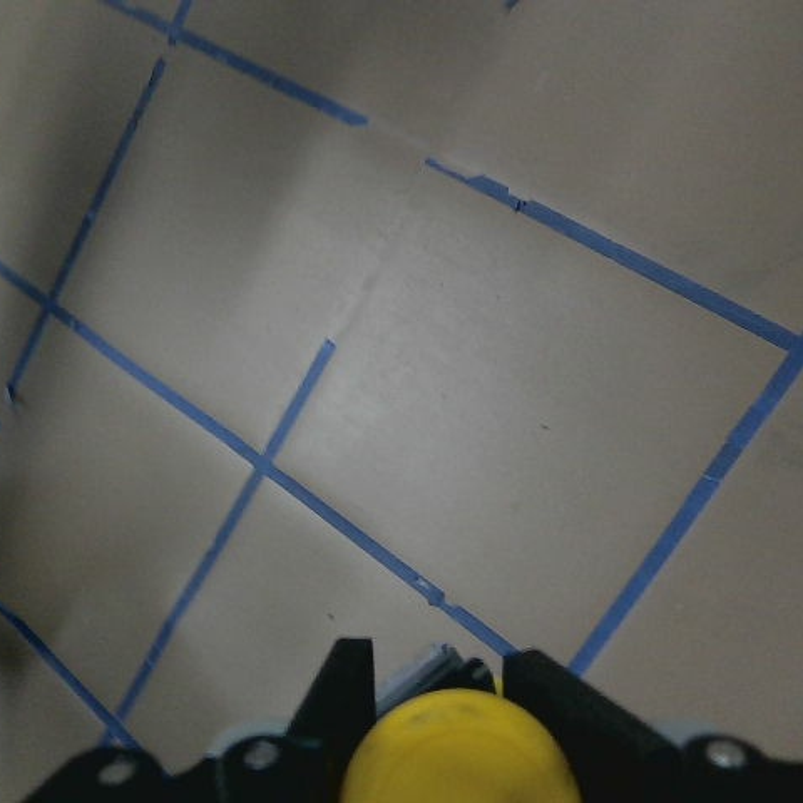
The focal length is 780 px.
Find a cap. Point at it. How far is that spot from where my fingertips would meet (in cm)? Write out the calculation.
Where the fingertips would meet: at (437, 681), depth ≈ 16.0 cm
Cap: at (462, 750), depth ≈ 12.4 cm
Ahead = object depth − fingertip depth = 12.4 − 16.0 = -3.6 cm
Right of the fingertips ≈ 0.1 cm
Down from the fingertips ≈ -0.2 cm
Straight-line distance = √(ahead² + right² + down²) = √((-3.6)² + 0.1² + (-0.2)²) = 3.6 cm
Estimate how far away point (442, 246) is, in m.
0.498
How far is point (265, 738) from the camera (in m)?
0.116
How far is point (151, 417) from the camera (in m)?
0.594
